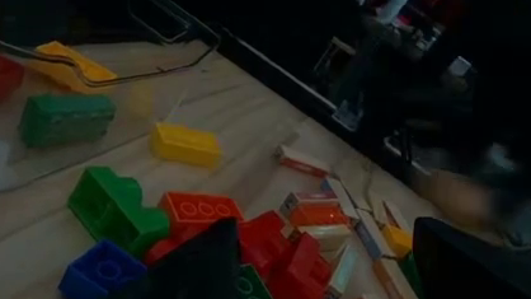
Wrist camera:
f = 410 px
Prompt: Considering only the green brick seen at (x=104, y=201) and the yellow brick seen at (x=183, y=144), is the yellow brick seen at (x=183, y=144) in the foreground or the background?
Response: the background

Prompt: Suppose a radar at the camera lens pinged once. Would the echo off the blue brick seen at (x=107, y=269) arrive after the echo off the yellow brick seen at (x=183, y=144)?
Response: no

Prompt: If the robot turns its camera a little to the right, does the blue brick seen at (x=107, y=269) move toward the middle of the view?
Response: no

